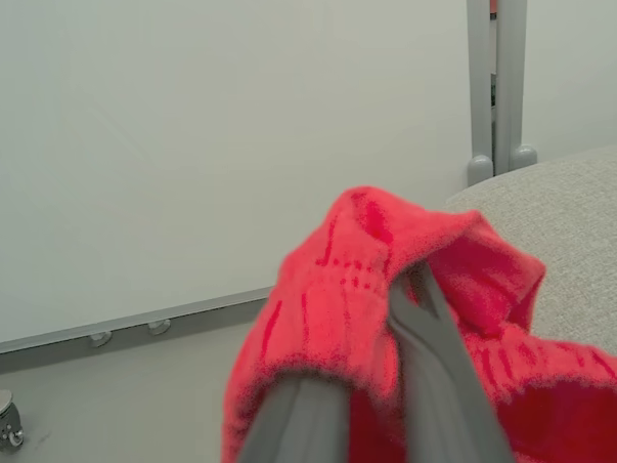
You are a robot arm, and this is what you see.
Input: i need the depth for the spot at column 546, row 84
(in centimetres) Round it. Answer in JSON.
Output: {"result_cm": 67}
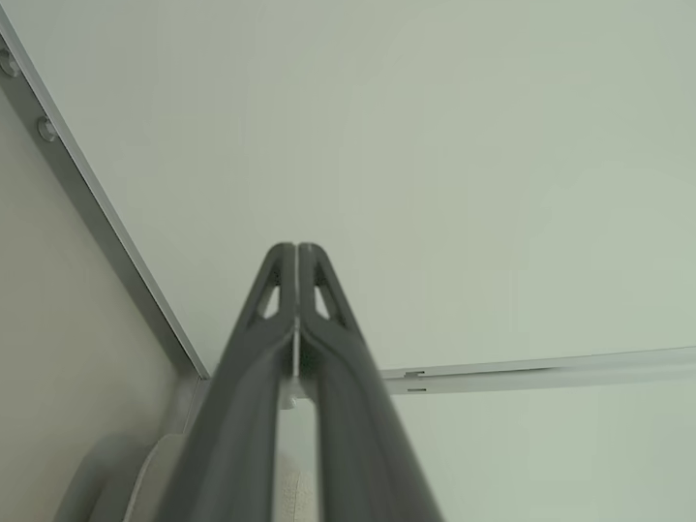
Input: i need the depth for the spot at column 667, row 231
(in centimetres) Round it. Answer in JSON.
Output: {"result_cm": 65}
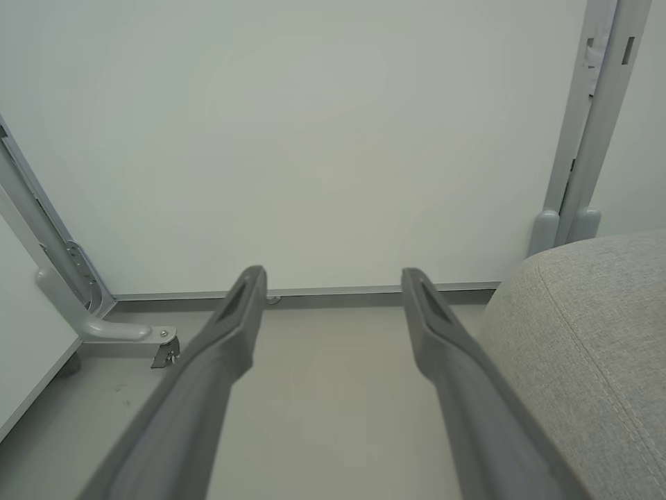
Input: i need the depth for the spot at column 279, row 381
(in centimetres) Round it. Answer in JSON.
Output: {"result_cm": 65}
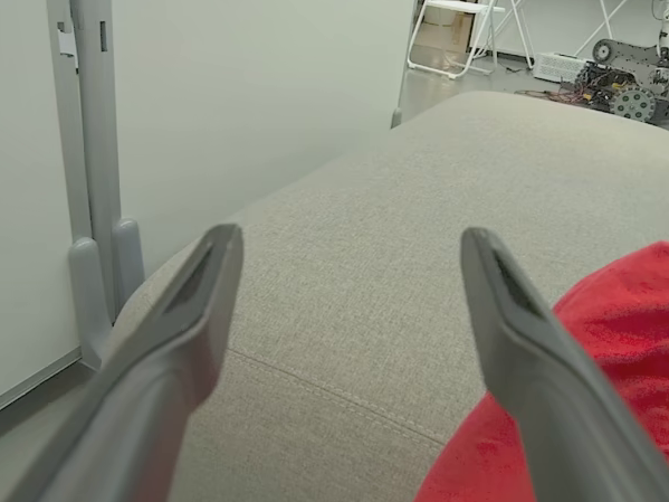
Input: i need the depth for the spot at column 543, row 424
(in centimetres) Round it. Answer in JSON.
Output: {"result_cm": 7}
